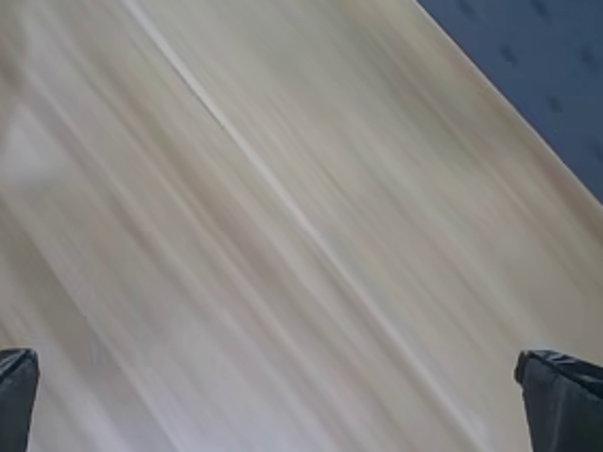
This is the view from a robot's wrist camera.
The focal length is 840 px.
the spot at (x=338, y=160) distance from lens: 304mm
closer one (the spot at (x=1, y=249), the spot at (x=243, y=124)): The spot at (x=1, y=249)
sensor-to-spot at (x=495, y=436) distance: 265mm
